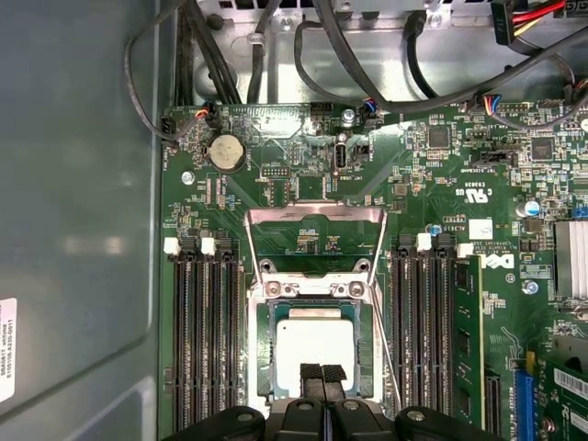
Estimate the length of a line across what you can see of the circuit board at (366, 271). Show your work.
Physical span ≈ 22.3 cm
Endpoints: (161, 270), (554, 272)
Span in pixels = √((554 − 161)² + (272 − 270)²) = 393 px
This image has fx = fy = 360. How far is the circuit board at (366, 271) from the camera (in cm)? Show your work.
Distance from the camera = focal length × physical span ÷ span in pixels = 360 × 22.3 ÷ 393 = 20.4 cm
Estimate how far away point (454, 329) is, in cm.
19.8
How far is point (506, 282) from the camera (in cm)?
20.3
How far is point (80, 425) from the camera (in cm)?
14.4
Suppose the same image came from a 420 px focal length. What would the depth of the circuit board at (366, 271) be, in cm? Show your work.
Distance from the camera = focal length × physical span ÷ span in pixels = 420 × 22.3 ÷ 393 = 23.8 cm
